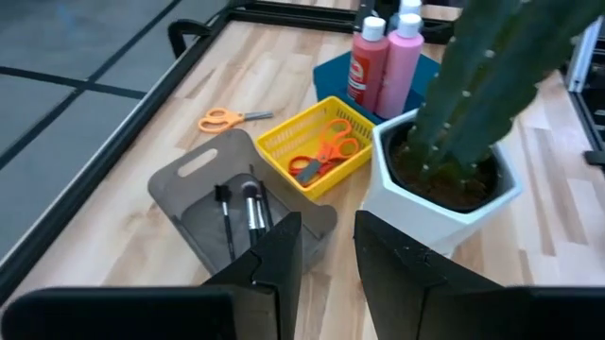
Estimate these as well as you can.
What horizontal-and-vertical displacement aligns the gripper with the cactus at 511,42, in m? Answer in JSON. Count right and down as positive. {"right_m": 0.109, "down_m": -0.066}
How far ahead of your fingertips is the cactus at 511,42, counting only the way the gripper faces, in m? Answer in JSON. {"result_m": 0.093}
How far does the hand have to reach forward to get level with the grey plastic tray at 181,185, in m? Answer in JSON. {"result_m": 0.268}
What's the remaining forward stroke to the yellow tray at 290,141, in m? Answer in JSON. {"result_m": 0.356}
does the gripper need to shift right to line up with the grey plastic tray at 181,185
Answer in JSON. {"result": false}
